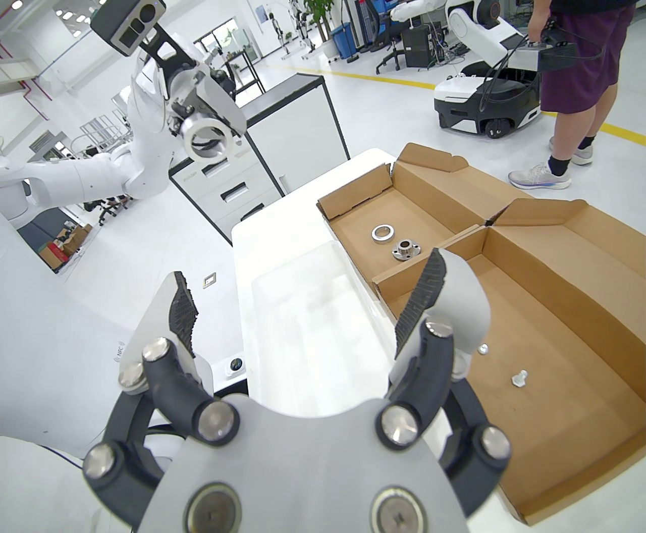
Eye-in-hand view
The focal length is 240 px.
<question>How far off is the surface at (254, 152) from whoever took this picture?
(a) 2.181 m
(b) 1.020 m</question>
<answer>(b)</answer>
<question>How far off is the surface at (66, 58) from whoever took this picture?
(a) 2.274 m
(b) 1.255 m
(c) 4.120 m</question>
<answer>(c)</answer>
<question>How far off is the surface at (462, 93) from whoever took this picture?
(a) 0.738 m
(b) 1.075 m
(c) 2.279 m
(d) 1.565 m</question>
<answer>(d)</answer>
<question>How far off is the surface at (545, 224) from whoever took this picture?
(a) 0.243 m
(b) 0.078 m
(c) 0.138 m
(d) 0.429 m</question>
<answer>(d)</answer>
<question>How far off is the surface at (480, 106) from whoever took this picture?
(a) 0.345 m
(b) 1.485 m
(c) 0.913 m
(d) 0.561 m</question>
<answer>(b)</answer>
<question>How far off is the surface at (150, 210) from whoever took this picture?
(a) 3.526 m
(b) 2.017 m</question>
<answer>(a)</answer>
